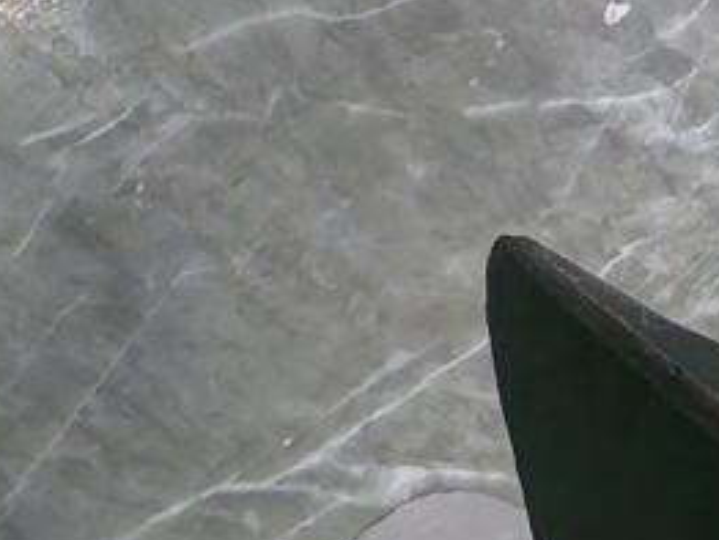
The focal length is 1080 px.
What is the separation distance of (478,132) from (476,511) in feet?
0.447

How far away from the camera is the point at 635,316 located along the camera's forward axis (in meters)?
0.117

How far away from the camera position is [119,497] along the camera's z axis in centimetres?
35.1

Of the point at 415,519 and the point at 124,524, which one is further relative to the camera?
the point at 415,519

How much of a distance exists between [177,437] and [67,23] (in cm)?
13.8

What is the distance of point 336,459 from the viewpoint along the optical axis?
380mm

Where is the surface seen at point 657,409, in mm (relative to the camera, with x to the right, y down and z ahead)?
(25, 12, 98)

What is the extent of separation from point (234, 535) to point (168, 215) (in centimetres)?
11.2

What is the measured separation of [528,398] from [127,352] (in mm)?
225

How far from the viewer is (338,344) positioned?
1.215 ft

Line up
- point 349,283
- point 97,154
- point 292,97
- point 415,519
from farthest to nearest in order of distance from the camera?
point 415,519
point 349,283
point 292,97
point 97,154

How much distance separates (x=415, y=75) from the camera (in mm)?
360

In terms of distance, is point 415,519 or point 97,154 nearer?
point 97,154

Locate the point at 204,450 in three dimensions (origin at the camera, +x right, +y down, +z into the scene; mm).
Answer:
(-51, 59, 359)

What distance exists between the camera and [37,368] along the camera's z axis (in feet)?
1.082

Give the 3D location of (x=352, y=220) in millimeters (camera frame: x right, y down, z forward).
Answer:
(-3, -17, 362)

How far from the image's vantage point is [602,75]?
1.278 ft

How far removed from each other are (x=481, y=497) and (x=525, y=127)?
134mm

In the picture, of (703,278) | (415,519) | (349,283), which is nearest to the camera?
(349,283)

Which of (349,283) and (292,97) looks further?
(349,283)

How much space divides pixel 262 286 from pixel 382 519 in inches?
3.84

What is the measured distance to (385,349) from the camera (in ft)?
1.240

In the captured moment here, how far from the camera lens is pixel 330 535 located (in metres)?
0.385
